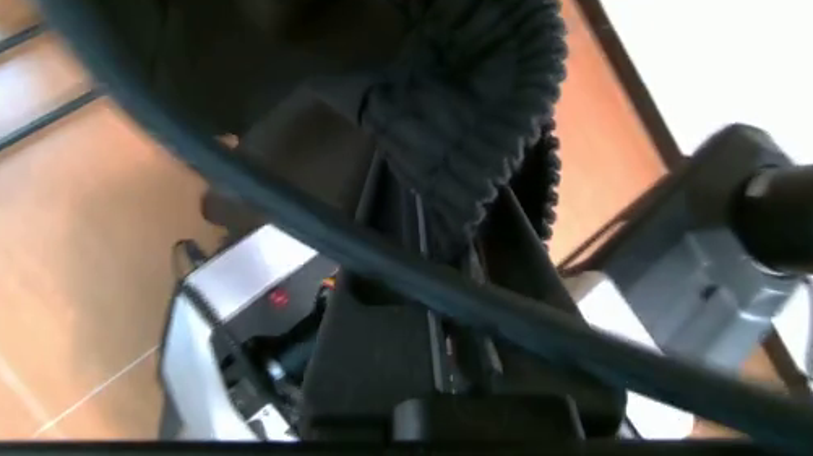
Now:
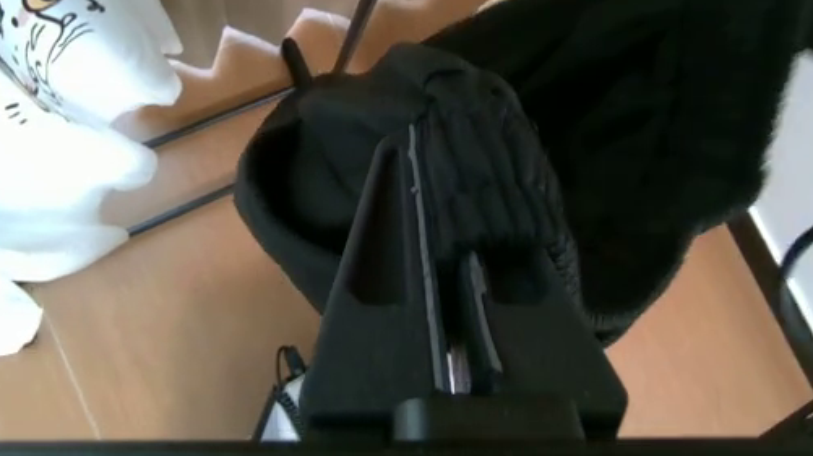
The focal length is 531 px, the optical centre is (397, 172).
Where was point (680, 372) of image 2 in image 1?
[580, 218]
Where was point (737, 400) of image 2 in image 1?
hidden
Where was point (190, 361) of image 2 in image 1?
[88, 273]
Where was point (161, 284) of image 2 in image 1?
[39, 200]
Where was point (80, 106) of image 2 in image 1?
out of view
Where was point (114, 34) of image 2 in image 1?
out of view
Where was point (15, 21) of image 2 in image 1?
out of view
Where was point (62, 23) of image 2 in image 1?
out of view
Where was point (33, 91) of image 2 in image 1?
out of view
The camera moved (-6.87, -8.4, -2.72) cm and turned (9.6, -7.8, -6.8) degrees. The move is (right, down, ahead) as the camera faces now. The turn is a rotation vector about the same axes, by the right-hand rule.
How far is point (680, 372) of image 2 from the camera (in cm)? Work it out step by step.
Same point in image 1: (580, 218)
Lens distortion: small
Corrected for the turn = (580, 218) rotated by (-9.6, 7.8, 6.8) degrees = (660, 344)
Disparity in y = 344 − 372 = -28 px
Pixels from centre = 344 − 172 = 172 px
Depth = (focal length × move down − pixels from centre × move ahead) ÷ disparity = (531 × (-8.4) − 172 × (-2.72)) ÷ (-28) = (-4460.4 − (-467.84)) ÷ (-28) = -3992.56 ÷ (-28) = 142.6 cm
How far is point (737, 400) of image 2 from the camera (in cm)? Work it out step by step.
Same point in image 1: hidden, so can't triangulate
Estimated depth ≈ 142.4 cm
